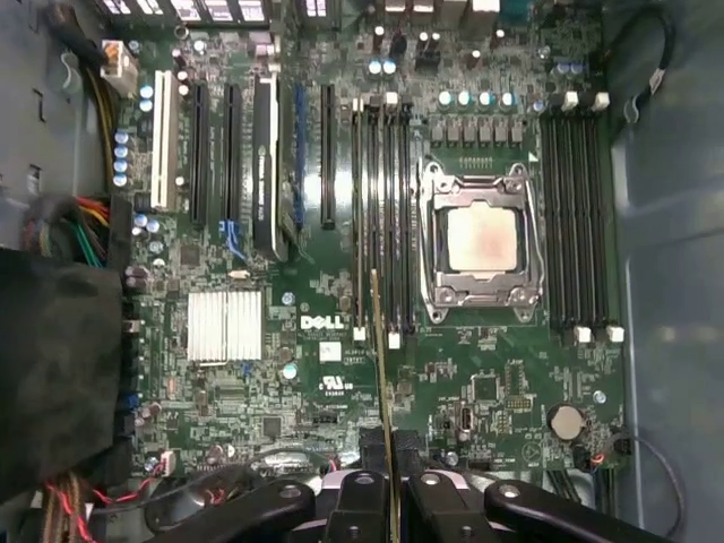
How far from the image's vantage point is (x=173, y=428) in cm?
27.0

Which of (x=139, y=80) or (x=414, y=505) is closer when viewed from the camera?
(x=414, y=505)

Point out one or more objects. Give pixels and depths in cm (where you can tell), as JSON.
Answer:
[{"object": "stick", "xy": [379, 372]}, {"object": "processor socket", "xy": [475, 243], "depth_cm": 27.9}]

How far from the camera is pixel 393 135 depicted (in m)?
0.29

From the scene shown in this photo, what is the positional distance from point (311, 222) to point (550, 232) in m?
0.15

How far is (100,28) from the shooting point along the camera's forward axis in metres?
0.28

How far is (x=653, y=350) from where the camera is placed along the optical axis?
0.26 meters

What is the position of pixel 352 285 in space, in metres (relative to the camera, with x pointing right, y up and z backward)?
(-0.005, -0.005, -0.280)

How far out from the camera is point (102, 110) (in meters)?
0.27

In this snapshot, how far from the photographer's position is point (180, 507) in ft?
0.86

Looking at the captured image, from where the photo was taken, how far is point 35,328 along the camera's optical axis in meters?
0.18

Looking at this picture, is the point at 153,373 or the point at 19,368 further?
the point at 153,373

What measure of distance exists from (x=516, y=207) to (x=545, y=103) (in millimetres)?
76

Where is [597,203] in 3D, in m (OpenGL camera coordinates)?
(0.154, 0.049, -0.288)

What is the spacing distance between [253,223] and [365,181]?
0.316 ft

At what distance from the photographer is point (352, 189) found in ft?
0.93

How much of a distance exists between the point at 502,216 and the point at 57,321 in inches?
9.69
